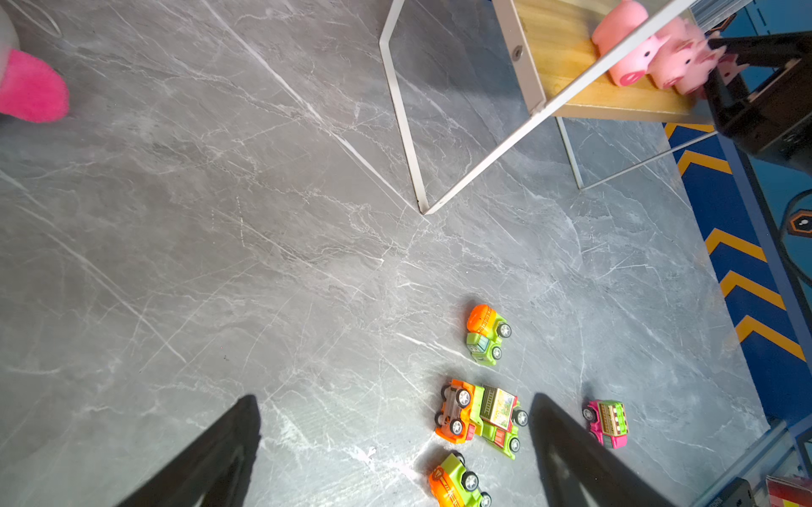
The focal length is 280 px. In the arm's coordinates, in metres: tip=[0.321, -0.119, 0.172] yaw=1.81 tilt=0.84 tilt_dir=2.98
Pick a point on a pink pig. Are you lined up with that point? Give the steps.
Pink pig: pixel (675, 55)
Where the gripper would land if it went straight down: (321, 367)
Error right in the picture ≈ 0.225 m
Error up in the picture ≈ 0.217 m
Picture right, in the arm's axes = (cos(yaw), sin(yaw)) = (cos(1.81), sin(1.81)) = (-0.237, 0.972)
Picture up, in the arm's axes = (-sin(yaw), cos(yaw)) = (-0.972, -0.237)
Move = error right · picture right + error up · picture up = 0.225 · (-0.237, 0.972) + 0.217 · (-0.972, -0.237) = (-0.264, 0.167) m
New position = tip + move = (0.321, -0.119) + (-0.264, 0.167) = (0.057, 0.048) m
Distance to move = √((-0.264)² + 0.167²) = 0.312 m
Lined up (within 0.02 m)? 0.312 ≥ 0.02, so no
